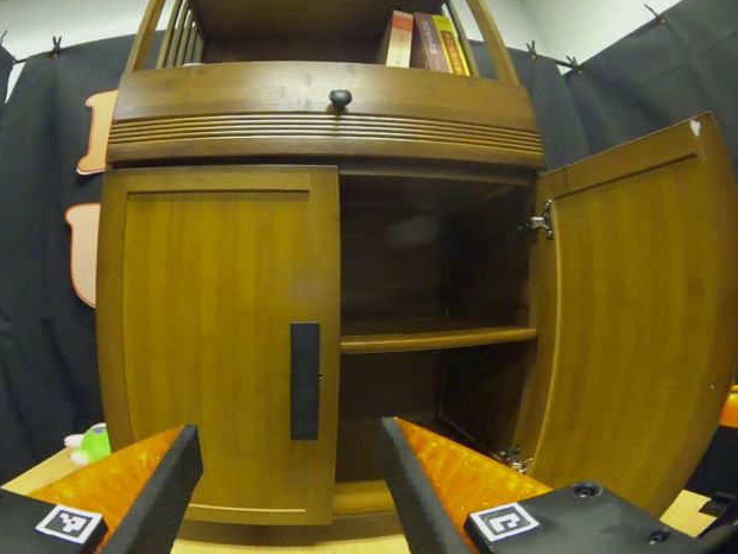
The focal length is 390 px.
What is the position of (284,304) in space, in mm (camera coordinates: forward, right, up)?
(400, -90, -35)

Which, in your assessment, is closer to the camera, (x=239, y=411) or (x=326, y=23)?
(x=239, y=411)

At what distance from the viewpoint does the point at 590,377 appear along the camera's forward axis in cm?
36.7

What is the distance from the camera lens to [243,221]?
389 millimetres

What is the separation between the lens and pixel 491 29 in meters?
0.50

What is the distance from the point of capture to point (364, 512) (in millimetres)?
460

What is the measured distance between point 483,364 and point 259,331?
0.42 meters

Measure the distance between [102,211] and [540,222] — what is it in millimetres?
530

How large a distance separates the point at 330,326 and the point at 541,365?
0.29 m

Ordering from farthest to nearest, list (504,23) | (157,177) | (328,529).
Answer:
(504,23) → (328,529) → (157,177)

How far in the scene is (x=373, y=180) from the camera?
0.46 metres

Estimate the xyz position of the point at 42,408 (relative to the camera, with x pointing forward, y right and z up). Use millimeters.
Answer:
(739, -912, -469)

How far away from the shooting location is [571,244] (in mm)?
406

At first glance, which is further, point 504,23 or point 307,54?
point 504,23

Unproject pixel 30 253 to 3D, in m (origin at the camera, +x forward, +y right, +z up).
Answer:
(0.745, -0.929, 0.060)

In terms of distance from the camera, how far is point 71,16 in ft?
2.89

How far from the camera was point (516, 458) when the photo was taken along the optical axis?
0.47 meters

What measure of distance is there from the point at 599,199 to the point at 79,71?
1.35 m

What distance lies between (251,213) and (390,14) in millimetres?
727

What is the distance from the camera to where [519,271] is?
522 mm

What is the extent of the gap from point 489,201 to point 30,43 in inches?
70.74

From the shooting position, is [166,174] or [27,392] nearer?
[166,174]

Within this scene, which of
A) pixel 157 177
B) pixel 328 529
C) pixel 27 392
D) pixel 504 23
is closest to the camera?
pixel 157 177
